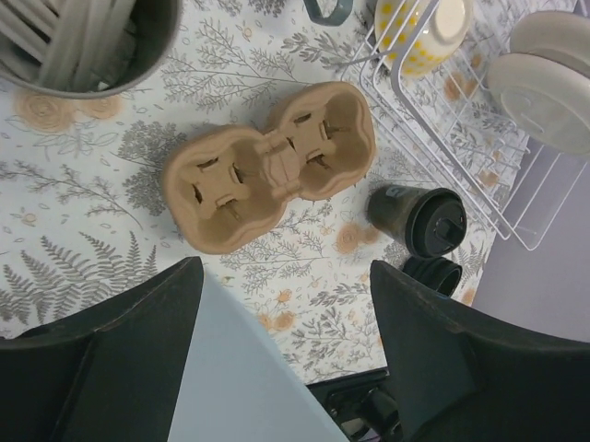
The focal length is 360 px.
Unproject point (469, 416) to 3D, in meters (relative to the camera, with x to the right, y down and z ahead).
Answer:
(0.035, 0.037, 0.069)

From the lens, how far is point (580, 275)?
61.2 cm

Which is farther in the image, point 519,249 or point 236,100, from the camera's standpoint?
point 519,249

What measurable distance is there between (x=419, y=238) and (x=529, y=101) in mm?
240

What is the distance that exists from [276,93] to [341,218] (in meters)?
0.18

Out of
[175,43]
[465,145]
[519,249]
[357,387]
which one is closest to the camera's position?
[175,43]

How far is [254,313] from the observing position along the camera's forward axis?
456 millimetres

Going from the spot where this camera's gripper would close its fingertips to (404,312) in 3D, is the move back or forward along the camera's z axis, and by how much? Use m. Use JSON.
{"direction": "back", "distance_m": 0.043}

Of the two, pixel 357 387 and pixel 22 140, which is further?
pixel 357 387

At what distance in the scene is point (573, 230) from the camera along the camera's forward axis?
0.62 m

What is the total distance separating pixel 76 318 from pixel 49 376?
32 mm

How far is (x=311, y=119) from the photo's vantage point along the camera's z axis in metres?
0.38

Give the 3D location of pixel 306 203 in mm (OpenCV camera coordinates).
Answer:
(23, -25, 446)

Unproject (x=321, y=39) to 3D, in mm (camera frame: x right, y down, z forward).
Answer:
(36, -201, 390)

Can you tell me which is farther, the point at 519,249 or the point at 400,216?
the point at 519,249

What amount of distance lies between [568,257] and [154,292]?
29.39 inches

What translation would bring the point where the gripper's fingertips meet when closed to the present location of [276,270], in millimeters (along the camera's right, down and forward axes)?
(-13, 39, 304)

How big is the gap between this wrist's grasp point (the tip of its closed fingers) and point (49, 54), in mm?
207

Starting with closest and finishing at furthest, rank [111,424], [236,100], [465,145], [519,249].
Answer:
[111,424]
[236,100]
[465,145]
[519,249]

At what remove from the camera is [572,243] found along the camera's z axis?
2.041ft

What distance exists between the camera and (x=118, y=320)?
0.08 m

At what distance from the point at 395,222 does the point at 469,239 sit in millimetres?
293

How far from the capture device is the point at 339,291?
522mm

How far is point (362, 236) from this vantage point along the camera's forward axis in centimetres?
51.1

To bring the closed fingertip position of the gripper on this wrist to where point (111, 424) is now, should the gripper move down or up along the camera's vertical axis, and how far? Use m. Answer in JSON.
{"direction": "down", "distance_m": 0.025}

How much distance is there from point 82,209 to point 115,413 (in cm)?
29.3

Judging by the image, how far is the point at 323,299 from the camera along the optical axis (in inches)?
20.07
